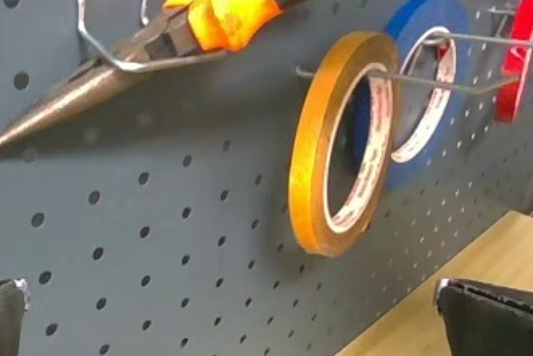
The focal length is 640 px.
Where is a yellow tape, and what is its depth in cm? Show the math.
Pixel: (327, 234)
Edge pixels: (321, 253), (365, 33)
Size in the image = √((365 − 321)² + (253 − 33)²) = 224 px
Actual size ≈ 9.8 cm
Depth = focal length × actual size / size in the image = 640 × 9.8 / 224 = 28.0 cm
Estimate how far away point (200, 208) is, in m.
0.278
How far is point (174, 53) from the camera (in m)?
0.195
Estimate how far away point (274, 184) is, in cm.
31.3
